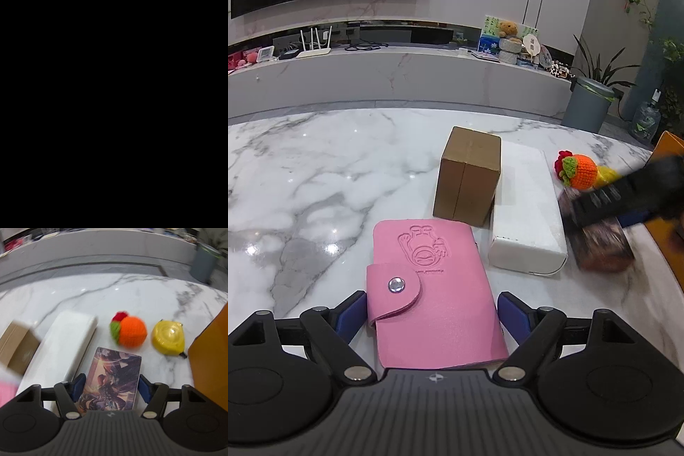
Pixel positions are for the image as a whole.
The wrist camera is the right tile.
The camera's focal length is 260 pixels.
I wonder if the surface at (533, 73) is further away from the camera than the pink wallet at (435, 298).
Yes
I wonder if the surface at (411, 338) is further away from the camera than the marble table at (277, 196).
No
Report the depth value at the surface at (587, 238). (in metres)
0.194 m
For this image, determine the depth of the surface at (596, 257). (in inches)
7.3 in
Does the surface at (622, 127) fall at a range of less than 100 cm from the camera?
No
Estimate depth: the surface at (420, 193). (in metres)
0.231 m
